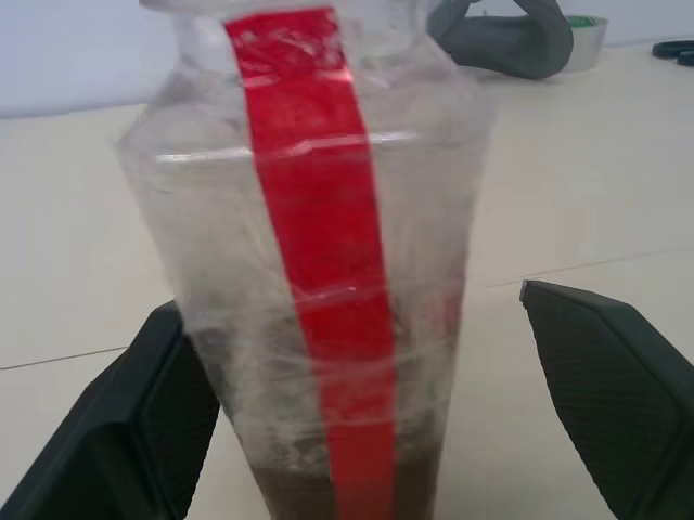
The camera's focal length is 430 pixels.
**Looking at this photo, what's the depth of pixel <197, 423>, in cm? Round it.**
approx. 7 cm

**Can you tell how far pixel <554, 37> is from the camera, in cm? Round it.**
approx. 41 cm

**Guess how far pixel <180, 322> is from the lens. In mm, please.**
approx. 72 mm

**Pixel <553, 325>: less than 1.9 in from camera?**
nope

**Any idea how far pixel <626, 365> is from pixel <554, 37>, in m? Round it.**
approx. 0.45 m

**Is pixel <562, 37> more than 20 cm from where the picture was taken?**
yep

